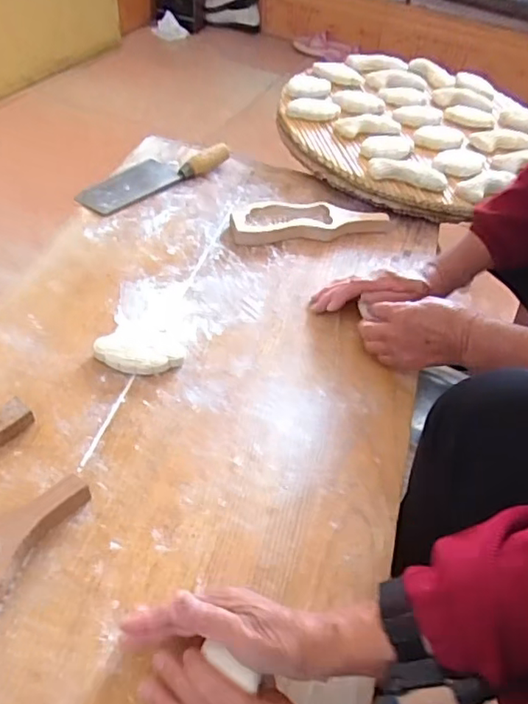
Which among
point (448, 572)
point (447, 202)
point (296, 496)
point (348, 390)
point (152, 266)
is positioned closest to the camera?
point (448, 572)

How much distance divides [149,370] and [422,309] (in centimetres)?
31.9

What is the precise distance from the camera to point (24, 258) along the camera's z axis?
134.2cm

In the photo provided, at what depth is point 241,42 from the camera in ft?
8.17

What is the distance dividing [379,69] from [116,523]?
43.65 inches

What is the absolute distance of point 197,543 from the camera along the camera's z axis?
52.5cm

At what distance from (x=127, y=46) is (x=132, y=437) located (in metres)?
1.92

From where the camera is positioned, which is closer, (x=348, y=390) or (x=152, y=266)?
(x=348, y=390)

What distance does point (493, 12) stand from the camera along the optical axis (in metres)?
2.15

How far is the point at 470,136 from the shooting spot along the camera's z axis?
111.5cm

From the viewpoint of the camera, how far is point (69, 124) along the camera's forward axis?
180.3cm

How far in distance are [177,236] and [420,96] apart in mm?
658

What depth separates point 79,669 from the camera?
1.438 ft

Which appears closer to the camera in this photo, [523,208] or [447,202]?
[523,208]

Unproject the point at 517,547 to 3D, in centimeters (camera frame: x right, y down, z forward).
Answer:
(16.3, 12.7, 35.2)

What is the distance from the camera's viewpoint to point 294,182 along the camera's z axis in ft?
3.43

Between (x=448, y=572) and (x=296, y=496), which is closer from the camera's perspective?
(x=448, y=572)

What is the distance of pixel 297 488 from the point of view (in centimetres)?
57.9

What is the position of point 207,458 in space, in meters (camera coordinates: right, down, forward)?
(-0.057, 0.117, 0.603)

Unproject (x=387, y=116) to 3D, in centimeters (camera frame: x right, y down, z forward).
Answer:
(23.6, -42.3, 113.0)

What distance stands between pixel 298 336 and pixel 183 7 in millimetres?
2061

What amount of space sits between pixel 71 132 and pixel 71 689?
1670 millimetres

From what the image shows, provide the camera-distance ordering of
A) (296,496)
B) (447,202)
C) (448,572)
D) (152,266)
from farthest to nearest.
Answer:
(447,202), (152,266), (296,496), (448,572)
